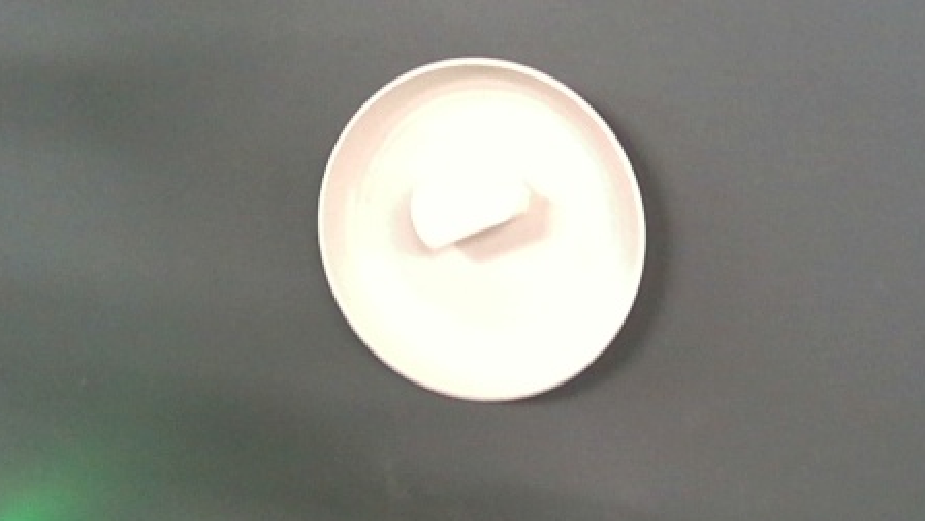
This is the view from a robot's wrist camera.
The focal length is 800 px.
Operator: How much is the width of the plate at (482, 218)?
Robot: 19.1 centimetres
